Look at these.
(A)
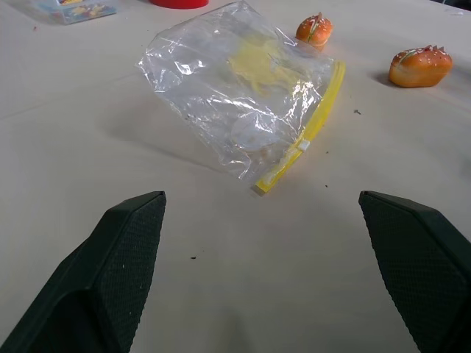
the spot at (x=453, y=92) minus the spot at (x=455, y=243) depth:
26 cm
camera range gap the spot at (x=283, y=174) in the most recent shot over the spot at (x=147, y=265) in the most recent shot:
12 cm
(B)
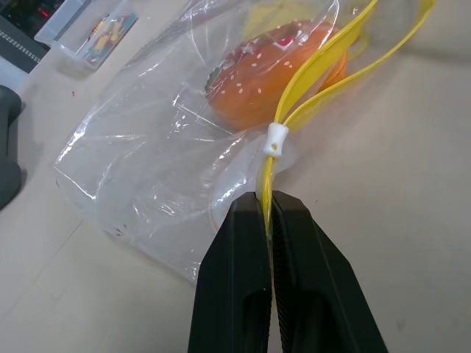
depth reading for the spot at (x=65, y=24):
38 cm
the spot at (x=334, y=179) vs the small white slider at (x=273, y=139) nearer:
The small white slider at (x=273, y=139)
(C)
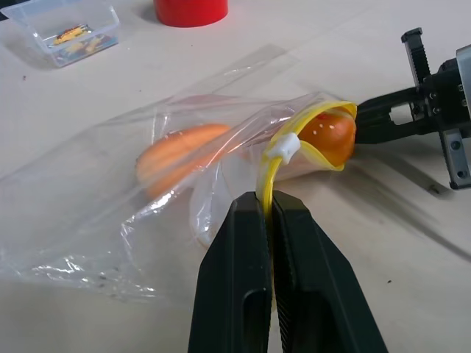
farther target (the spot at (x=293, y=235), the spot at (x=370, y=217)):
The spot at (x=370, y=217)
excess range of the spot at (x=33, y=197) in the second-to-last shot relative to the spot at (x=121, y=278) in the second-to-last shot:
11 cm
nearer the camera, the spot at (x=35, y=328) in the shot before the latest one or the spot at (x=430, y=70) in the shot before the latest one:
The spot at (x=430, y=70) in the shot before the latest one
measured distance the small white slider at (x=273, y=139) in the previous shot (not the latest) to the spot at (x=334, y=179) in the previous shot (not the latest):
4 cm
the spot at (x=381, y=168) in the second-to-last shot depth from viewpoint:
12 cm
